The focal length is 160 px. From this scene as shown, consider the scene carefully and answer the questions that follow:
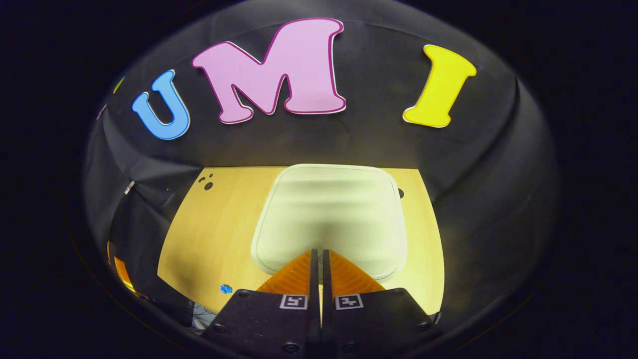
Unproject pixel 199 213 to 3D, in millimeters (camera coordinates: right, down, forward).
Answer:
(-530, 140, 561)

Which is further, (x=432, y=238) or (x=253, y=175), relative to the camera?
(x=253, y=175)

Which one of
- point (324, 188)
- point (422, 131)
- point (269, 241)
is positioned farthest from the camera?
point (422, 131)

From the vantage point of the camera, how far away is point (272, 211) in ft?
0.714

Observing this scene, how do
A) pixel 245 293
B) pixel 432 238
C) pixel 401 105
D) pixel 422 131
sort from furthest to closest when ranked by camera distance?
pixel 432 238
pixel 422 131
pixel 401 105
pixel 245 293

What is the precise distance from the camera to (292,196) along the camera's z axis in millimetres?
239

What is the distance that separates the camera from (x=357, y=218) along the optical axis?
0.208 metres

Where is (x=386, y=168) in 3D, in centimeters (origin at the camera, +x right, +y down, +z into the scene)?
(27.0, -7.9, 60.1)

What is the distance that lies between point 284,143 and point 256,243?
39.5cm

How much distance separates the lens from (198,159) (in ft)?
1.972

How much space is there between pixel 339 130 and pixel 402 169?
37.3cm

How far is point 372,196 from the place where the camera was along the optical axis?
0.768ft

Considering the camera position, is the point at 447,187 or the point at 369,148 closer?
the point at 369,148

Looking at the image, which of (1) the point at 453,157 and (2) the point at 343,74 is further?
(1) the point at 453,157

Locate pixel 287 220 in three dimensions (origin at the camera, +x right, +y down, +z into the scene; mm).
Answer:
(-41, 52, 208)

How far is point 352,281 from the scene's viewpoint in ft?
0.279

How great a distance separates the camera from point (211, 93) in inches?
10.85

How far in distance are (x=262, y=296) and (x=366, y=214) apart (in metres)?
0.180

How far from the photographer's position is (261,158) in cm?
60.0

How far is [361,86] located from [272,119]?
0.811ft

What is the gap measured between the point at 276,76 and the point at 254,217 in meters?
0.502

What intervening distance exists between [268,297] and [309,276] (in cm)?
3.8

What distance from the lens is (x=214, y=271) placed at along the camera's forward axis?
15.31 inches
